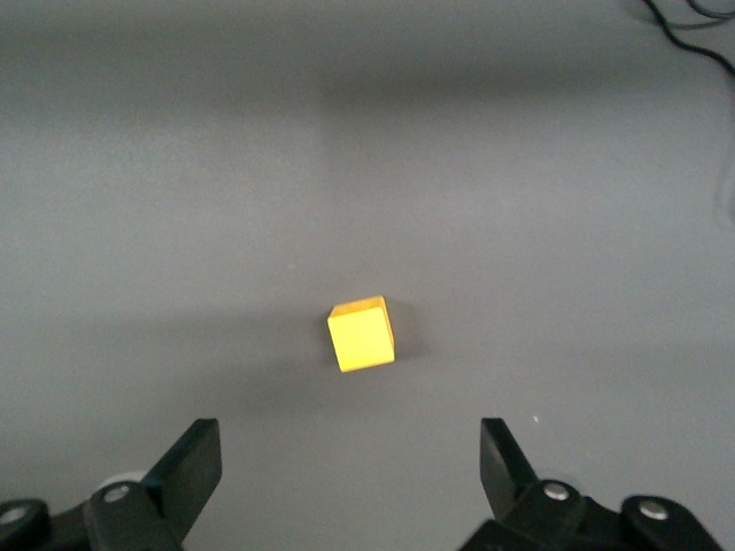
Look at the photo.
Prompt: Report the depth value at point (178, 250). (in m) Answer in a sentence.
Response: The distance from the camera to point (178, 250) is 0.434 metres.

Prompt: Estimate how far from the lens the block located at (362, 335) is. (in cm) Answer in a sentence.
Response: Looking through the camera, the block located at (362, 335) is about 38.6 centimetres away.

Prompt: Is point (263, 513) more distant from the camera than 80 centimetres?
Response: No.

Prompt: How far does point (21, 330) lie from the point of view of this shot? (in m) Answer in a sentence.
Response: Measured from the camera, point (21, 330) is 0.450 metres away.

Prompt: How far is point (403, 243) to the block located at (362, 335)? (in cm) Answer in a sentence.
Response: The distance separating point (403, 243) and the block located at (362, 335) is roughly 10.0 centimetres.

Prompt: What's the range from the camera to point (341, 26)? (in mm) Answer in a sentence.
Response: The distance from the camera to point (341, 26) is 400 millimetres.

